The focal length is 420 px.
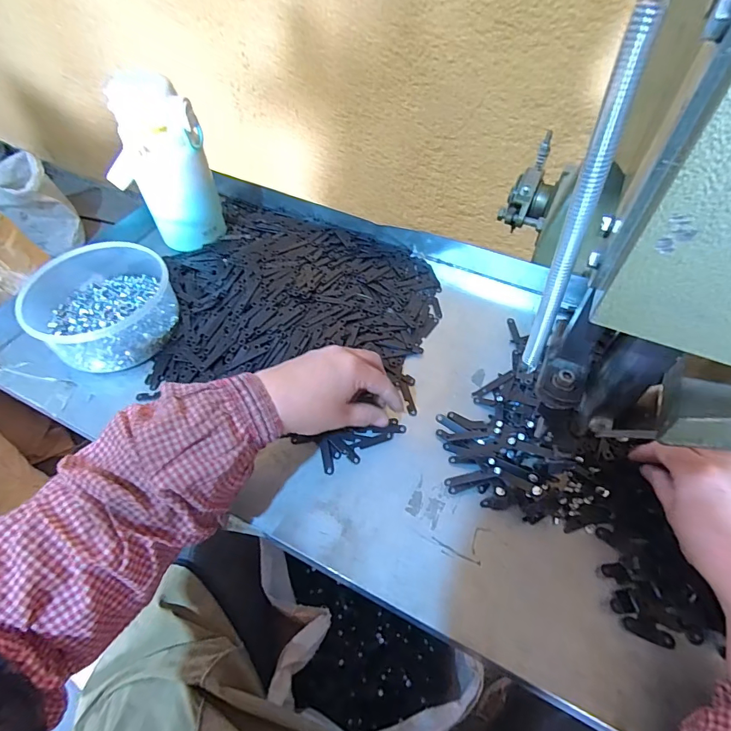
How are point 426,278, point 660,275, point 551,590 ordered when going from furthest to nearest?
point 426,278
point 551,590
point 660,275

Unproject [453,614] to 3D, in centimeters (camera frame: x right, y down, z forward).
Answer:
(6.8, 19.4, 32.7)

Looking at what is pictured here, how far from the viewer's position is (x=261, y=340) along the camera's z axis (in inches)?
18.41

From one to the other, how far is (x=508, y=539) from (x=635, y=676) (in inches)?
4.58

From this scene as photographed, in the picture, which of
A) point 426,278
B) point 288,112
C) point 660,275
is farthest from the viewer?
point 288,112

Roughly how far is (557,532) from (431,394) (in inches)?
6.70

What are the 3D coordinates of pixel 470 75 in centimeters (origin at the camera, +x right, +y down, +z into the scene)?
(25.7, -71.5, 103.3)

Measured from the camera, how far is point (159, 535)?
0.935 ft

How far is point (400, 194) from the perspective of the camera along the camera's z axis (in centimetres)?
137.4

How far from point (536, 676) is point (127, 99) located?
64.9 cm

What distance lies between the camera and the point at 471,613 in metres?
0.326

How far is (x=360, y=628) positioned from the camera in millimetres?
624

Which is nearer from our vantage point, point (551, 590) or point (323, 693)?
point (551, 590)

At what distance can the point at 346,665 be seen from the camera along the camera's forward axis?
590 millimetres

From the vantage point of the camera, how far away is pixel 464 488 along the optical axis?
0.381 m

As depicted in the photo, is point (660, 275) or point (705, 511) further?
point (705, 511)

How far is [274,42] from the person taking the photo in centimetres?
118.5

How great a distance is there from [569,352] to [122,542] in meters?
0.302

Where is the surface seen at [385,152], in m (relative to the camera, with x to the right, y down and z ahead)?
(0.063, -0.660, 1.299)

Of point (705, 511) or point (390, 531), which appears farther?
point (390, 531)

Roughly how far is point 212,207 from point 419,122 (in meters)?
0.851

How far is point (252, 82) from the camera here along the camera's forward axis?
1.335 meters

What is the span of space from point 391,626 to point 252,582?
0.251m
